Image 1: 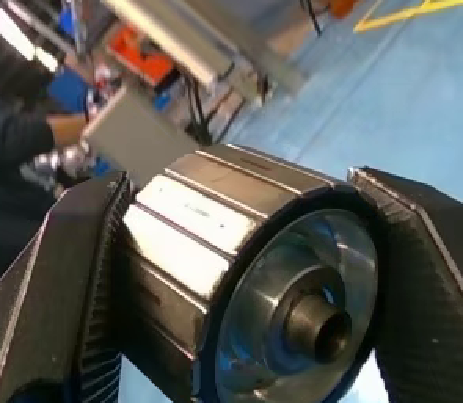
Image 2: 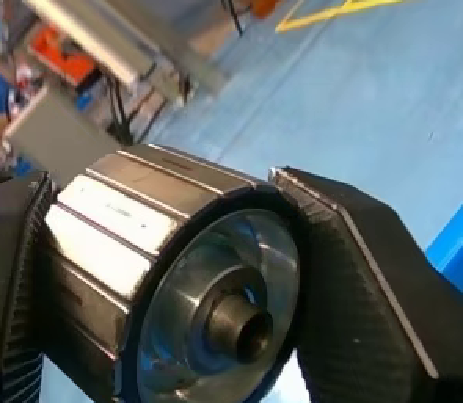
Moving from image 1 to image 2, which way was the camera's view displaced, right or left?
right
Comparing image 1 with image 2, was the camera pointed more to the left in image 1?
yes
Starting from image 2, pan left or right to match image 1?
left
